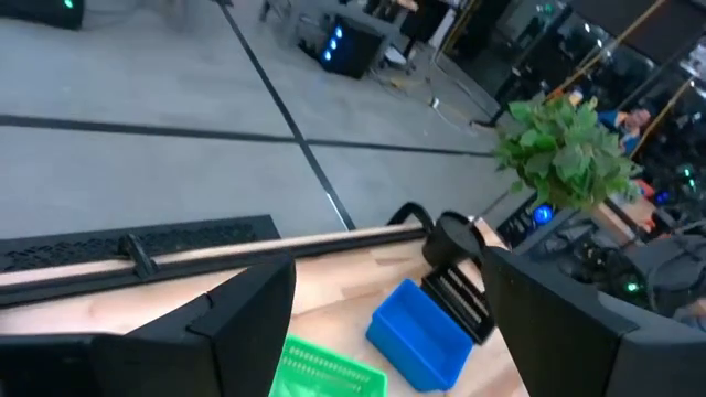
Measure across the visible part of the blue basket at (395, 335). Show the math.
Actual size ≈ 12.5 cm
Opposite edges: (395, 366), (447, 314)
Size in pixels = √((447 - 395)² + (366 - 314)²) = 74 px
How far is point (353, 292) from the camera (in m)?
0.64
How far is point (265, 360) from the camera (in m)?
0.08
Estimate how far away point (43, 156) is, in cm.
138.1
